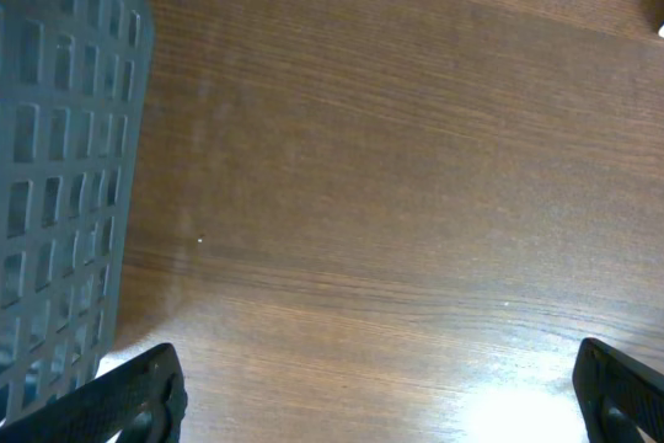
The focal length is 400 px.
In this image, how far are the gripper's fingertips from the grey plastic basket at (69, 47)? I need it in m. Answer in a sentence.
Distance from the claw tips to the grey plastic basket at (69, 47) is estimated at 0.243 m.
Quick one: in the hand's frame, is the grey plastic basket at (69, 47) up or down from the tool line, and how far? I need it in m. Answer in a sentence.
For the arm to point straight at the grey plastic basket at (69, 47), its up/down shift in the gripper frame is 0.063 m up.
